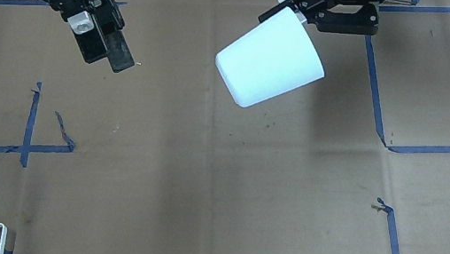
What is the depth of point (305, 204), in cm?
82.4
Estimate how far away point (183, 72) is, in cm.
90.8
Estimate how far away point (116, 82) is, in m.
0.90
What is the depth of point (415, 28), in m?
0.97
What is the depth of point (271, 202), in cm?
81.9
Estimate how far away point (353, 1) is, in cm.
58.6
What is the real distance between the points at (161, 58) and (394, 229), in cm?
40.7
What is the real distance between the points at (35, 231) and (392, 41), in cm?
57.3
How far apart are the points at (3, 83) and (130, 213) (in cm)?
27.6
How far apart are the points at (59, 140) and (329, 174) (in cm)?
37.1
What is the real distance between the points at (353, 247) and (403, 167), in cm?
13.4
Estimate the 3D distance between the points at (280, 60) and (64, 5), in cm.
19.3
